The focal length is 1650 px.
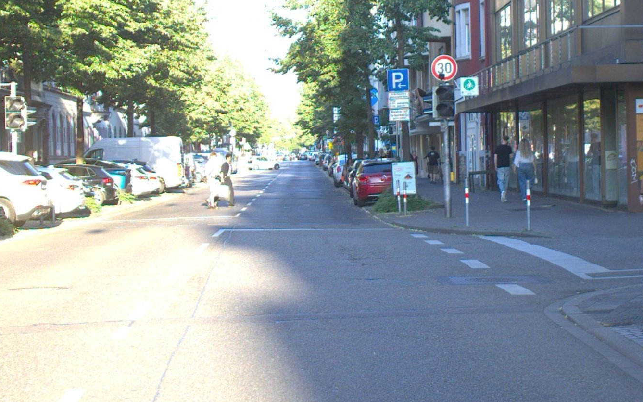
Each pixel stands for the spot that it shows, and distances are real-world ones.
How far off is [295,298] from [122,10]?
115 feet

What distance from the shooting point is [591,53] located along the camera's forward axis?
40633mm

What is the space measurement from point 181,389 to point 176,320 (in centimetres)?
424

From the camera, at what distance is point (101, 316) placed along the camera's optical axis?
1536 centimetres

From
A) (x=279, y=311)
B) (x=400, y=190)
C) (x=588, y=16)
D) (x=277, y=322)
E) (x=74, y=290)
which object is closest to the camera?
(x=277, y=322)

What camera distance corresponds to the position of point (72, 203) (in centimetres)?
4385

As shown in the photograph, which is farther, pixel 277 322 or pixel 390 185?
pixel 390 185

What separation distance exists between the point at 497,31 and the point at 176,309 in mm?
47572

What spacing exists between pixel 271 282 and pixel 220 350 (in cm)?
643

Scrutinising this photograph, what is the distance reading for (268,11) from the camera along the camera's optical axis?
7010cm

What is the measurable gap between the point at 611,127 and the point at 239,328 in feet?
85.9

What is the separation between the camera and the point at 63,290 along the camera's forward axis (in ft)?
59.7

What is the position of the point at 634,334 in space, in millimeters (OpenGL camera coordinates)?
(2540, -1081, -13419)

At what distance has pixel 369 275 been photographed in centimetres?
2015

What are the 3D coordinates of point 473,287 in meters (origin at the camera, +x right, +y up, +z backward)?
(1.68, -0.95, -18.26)

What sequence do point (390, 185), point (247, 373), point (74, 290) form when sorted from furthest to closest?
point (390, 185), point (74, 290), point (247, 373)

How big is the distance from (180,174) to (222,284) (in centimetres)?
5689

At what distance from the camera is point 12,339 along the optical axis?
1349 cm

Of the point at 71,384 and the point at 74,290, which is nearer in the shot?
the point at 71,384

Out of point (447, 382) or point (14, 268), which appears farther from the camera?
point (14, 268)

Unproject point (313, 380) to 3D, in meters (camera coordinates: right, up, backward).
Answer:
(-0.05, -1.19, -11.05)

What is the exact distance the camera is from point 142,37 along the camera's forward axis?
5261cm

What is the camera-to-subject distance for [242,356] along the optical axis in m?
12.4
